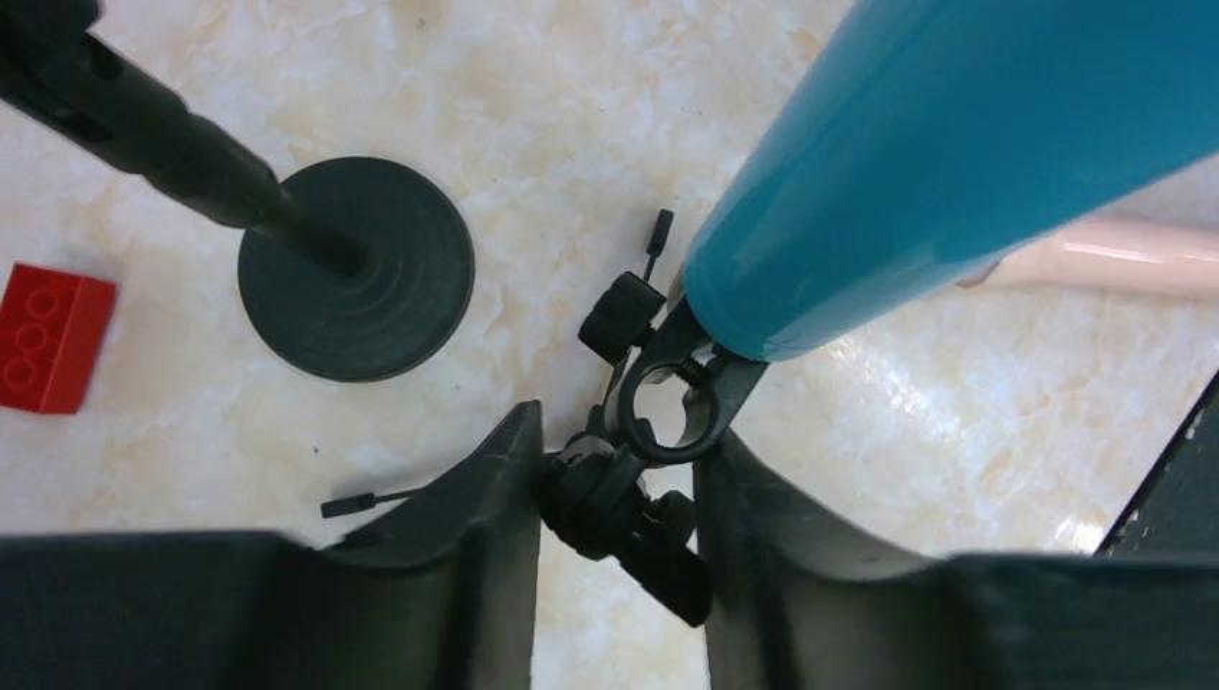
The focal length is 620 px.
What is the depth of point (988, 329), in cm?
32.0
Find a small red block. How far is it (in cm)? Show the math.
Position in the image: (56, 305)
Edges: (35, 412), (63, 272)
Size in pixels = √((63 − 35)² + (412 − 272)²) = 143 px
Real size ≈ 6.3 cm
Distance from the camera = focal length × real size / size in pixels = 620 × 6.3 / 143 = 27.3 cm
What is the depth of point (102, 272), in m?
0.299
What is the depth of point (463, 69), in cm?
32.1
